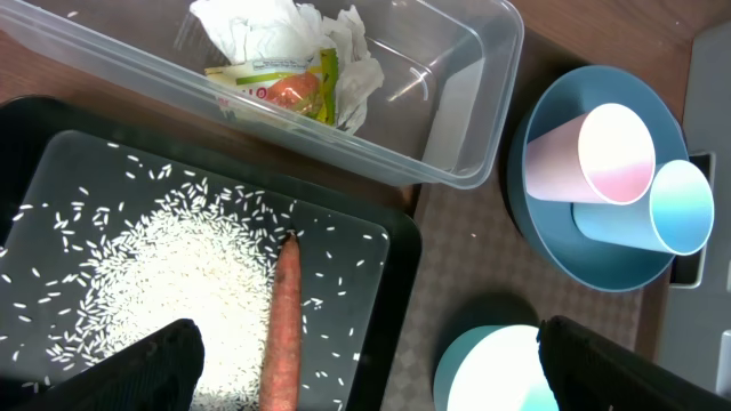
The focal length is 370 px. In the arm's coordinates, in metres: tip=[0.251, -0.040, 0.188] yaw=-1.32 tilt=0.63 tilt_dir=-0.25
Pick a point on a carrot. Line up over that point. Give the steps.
Carrot: pixel (288, 372)
Spot straight below the gripper: (283, 273)
Offset right in the picture ~ 0.004 m
Offset up in the picture ~ -0.067 m
Picture right, in the arm's axes = (cos(yaw), sin(yaw)) = (cos(-1.32), sin(-1.32)) = (0.248, -0.969)
Picture up, in the arm's axes = (-sin(yaw), cos(yaw)) = (0.969, 0.248)
Move = offset right * picture right + offset up * picture up = 0.004 * (0.248, -0.969) + (-0.067) * (0.969, 0.248) = (-0.064, -0.020) m
New position = tip + move = (0.251, -0.040) + (-0.064, -0.020) = (0.187, -0.060) m
Distance to move = sqrt((-0.064)**2 + (-0.020)**2) = 0.067 m
Lined up already (within 0.02 m)? 0.067 >= 0.02, so no
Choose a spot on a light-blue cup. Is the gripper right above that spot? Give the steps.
Light-blue cup: pixel (664, 224)
Spot straight below the gripper: (283, 273)
Offset right in the picture ~ 0.313 m
Offset up in the picture ~ 0.038 m
Picture right, in the arm's axes = (cos(yaw), sin(yaw)) = (cos(-1.32), sin(-1.32)) = (0.248, -0.969)
Picture up, in the arm's axes = (-sin(yaw), cos(yaw)) = (0.969, 0.248)
Move = offset right * picture right + offset up * picture up = 0.313 * (0.248, -0.969) + 0.038 * (0.969, 0.248) = (0.114, -0.294) m
New position = tip + move = (0.251, -0.040) + (0.114, -0.294) = (0.365, -0.334) m
Distance to move = sqrt(0.114**2 + (-0.294)**2) = 0.315 m
Lined up (within 0.02 m)? 0.315 >= 0.02, so no
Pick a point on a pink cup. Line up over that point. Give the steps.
Pink cup: pixel (615, 150)
Spot straight below the gripper: (283, 273)
Offset right in the picture ~ 0.254 m
Offset up in the picture ~ 0.097 m
Picture right, in the arm's axes = (cos(yaw), sin(yaw)) = (cos(-1.32), sin(-1.32)) = (0.248, -0.969)
Picture up, in the arm's axes = (-sin(yaw), cos(yaw)) = (0.969, 0.248)
Move = offset right * picture right + offset up * picture up = 0.254 * (0.248, -0.969) + 0.097 * (0.969, 0.248) = (0.157, -0.222) m
New position = tip + move = (0.251, -0.040) + (0.157, -0.222) = (0.408, -0.262) m
Distance to move = sqrt(0.157**2 + (-0.222)**2) = 0.272 m
Lined up already (within 0.02 m)? 0.272 >= 0.02, so no
